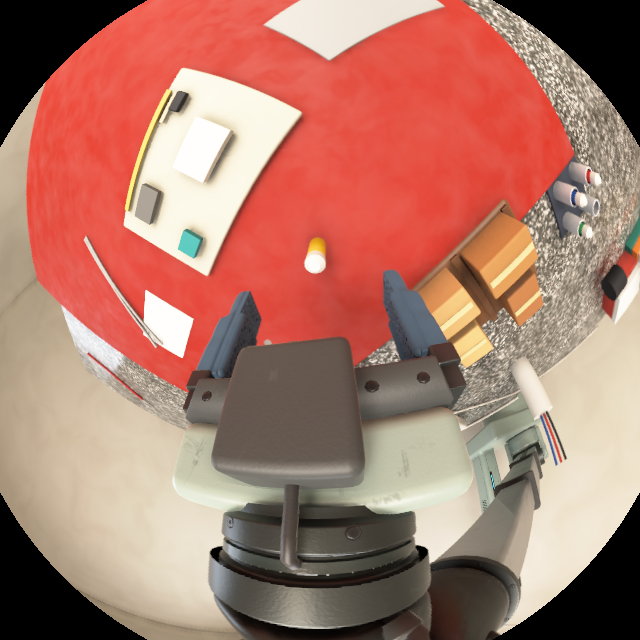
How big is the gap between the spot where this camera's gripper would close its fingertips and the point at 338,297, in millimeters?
122

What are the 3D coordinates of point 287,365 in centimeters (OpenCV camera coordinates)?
(-0.8, 1.1, 5.1)

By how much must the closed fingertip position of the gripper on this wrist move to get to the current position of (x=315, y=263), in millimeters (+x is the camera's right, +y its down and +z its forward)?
(-2, -32, 31)

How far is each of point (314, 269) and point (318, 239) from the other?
50 millimetres

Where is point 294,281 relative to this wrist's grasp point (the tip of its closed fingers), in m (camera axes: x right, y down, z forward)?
(-0.030, -0.029, 0.106)

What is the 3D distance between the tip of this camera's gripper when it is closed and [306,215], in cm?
10.7

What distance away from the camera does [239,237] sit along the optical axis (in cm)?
22.7

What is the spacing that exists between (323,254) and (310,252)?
0.040ft

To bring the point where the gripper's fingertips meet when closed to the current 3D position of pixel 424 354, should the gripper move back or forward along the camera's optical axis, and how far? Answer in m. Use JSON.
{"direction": "back", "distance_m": 0.070}

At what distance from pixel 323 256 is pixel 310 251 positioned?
15mm

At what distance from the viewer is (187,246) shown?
0.691ft

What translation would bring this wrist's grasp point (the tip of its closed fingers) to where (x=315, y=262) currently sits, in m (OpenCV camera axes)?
(-0.002, -0.033, 0.030)

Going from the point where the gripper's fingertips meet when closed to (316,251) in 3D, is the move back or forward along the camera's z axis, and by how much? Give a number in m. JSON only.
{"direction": "forward", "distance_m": 0.036}

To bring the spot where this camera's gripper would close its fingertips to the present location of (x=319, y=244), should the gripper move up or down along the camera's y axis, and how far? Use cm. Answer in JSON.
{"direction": "up", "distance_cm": 5.8}

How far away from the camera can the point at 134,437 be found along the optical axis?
1223 millimetres

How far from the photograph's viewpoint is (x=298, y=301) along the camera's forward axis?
11.11 inches

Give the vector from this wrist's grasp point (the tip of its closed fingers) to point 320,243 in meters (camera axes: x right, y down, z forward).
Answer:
(0.002, -0.060, 0.056)

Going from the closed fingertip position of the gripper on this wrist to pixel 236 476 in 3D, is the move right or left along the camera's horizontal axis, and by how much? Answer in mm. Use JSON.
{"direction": "left", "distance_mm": 16}

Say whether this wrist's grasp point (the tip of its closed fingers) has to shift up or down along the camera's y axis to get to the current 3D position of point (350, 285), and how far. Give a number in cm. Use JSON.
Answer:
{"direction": "up", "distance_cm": 2.5}

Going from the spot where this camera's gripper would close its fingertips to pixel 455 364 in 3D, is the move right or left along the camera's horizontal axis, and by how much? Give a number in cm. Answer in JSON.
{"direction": "right", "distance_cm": 5.7}
